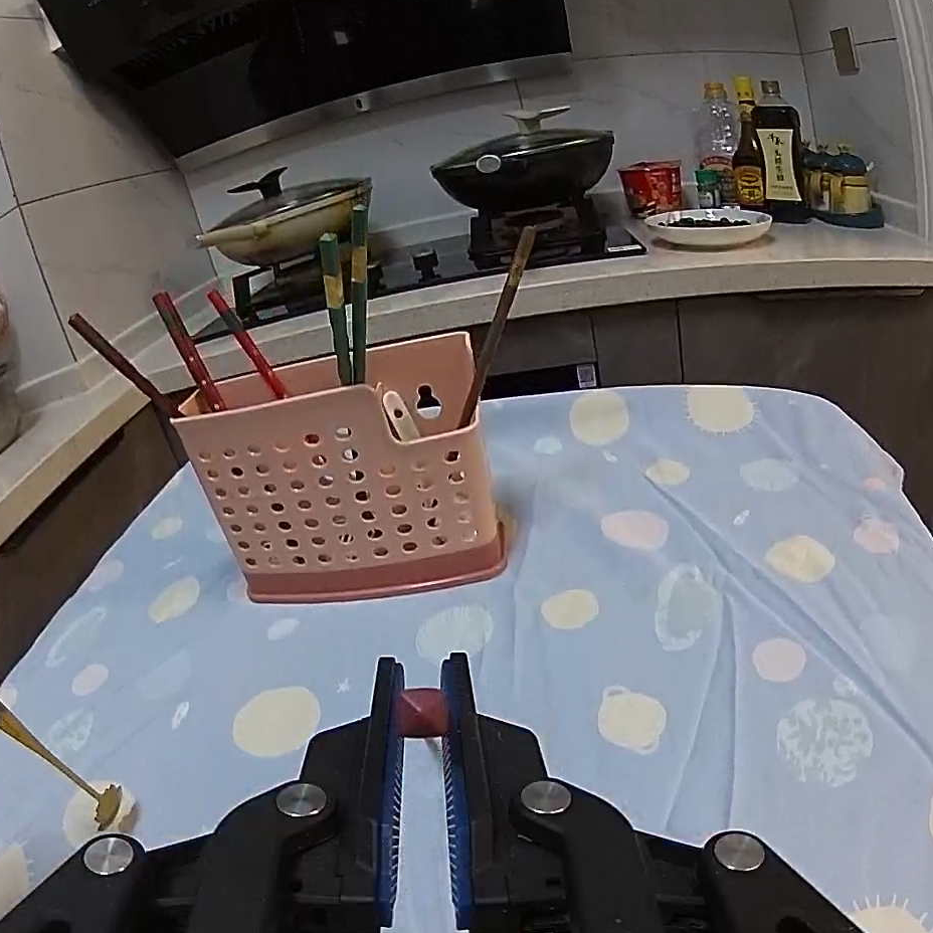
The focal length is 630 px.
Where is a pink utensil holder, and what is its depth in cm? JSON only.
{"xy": [329, 509], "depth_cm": 38.3}
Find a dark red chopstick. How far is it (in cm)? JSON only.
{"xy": [233, 323], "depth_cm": 39.0}
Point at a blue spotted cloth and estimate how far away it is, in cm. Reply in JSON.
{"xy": [725, 622], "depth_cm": 32.0}
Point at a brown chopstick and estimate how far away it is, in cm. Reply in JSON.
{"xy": [82, 328], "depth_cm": 31.5}
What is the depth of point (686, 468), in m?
0.46
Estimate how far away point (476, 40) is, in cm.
94.8
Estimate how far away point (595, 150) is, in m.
0.85
